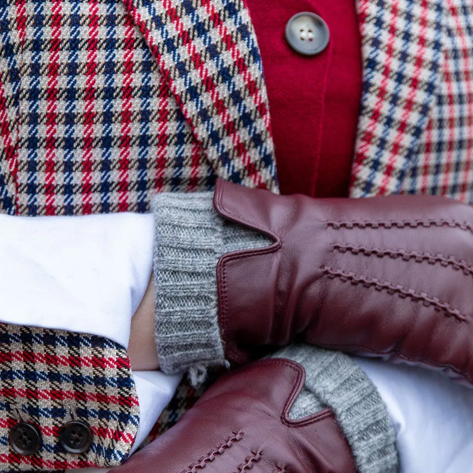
From the look of it, the white shirt cuff located at (57,273) is 0.69m from the camera.
The estimate for the length of the leather seam located at (394,291) is 0.08m.
Taking depth into account, the grey knitted cuff located at (190,278) and the leather seam located at (394,291) are 0.11m apart.
